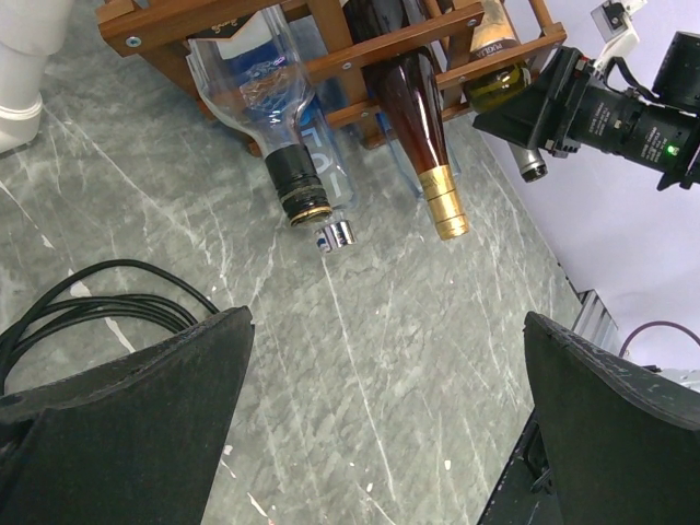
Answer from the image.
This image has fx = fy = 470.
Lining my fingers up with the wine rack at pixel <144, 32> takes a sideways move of 13 cm left.
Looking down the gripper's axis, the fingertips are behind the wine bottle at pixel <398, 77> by 30 cm.
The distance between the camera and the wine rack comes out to 25 cm.
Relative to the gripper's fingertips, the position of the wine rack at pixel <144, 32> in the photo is higher.
